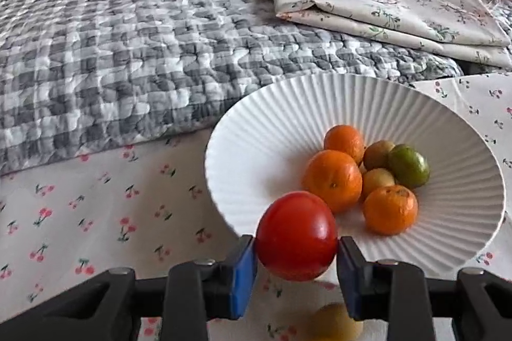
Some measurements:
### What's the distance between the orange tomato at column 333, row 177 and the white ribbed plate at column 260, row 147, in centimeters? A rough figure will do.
7 cm.

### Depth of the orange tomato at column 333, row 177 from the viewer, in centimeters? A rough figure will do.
26 cm.

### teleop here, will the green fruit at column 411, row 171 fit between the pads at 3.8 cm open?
Yes.

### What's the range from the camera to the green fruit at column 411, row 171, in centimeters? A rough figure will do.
27 cm.

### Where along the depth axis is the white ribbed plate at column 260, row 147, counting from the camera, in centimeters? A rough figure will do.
30 cm.

